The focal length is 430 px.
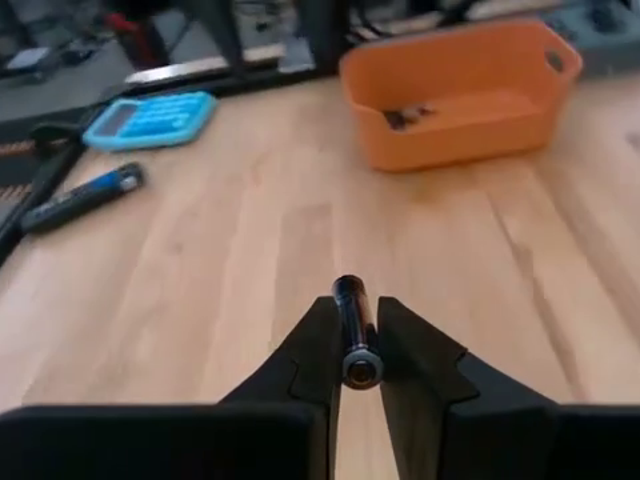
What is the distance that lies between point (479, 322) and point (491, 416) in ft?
0.84

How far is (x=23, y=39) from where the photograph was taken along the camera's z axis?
4.52 meters

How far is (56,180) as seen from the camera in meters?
0.55

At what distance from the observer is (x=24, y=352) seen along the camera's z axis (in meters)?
0.36

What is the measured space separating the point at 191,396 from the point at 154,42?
3759mm

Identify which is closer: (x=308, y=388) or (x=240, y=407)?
(x=240, y=407)

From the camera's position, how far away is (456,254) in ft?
1.11

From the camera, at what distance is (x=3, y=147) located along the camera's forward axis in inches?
120.88

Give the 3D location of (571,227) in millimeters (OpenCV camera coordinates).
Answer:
(196, -10, 334)

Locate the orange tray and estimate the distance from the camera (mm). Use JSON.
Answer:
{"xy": [460, 87], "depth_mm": 489}

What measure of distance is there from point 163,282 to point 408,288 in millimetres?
214

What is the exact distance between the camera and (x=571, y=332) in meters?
0.27

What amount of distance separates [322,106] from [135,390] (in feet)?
1.33

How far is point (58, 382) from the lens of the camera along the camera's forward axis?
327 millimetres

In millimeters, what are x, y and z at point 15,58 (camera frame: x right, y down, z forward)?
(-3107, -1856, 4405)

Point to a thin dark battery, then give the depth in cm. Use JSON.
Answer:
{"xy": [352, 327], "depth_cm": 9.9}

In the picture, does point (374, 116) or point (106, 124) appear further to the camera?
point (106, 124)

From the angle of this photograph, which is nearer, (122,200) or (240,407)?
(240,407)

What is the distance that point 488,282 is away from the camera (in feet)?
1.02
